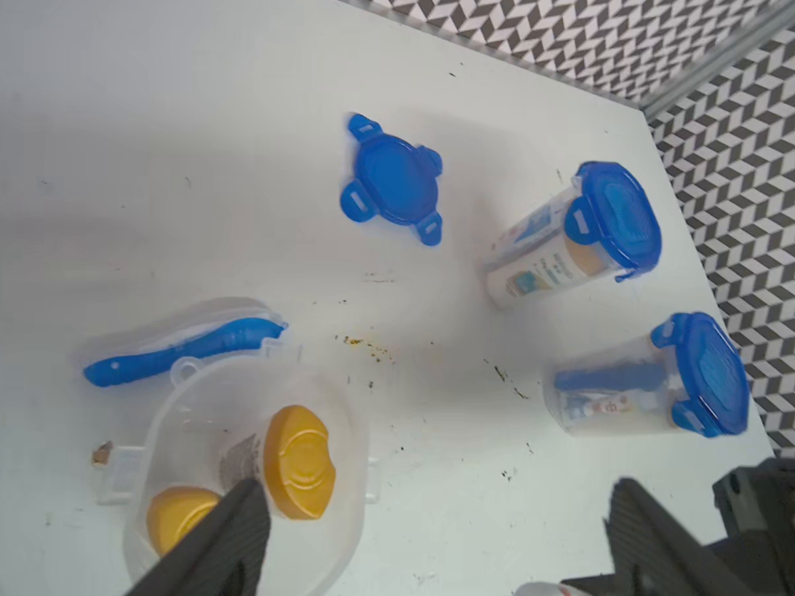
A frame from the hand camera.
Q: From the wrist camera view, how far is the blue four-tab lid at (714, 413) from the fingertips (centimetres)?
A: 30 centimetres.
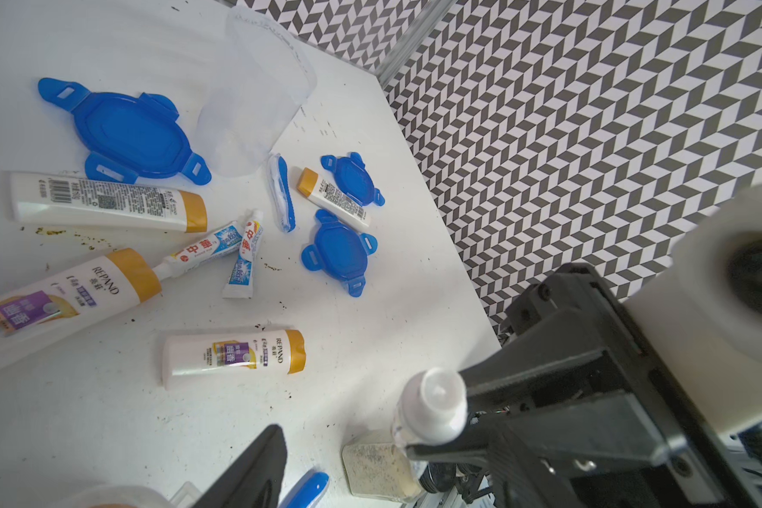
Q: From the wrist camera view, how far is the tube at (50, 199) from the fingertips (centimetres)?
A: 28 centimetres.
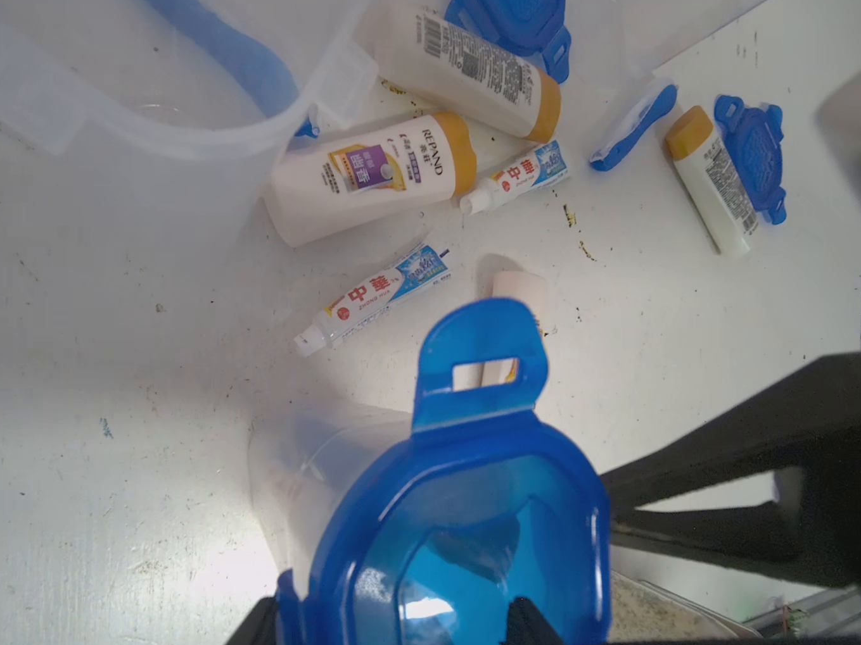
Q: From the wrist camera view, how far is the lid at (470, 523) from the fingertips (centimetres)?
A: 3 centimetres.
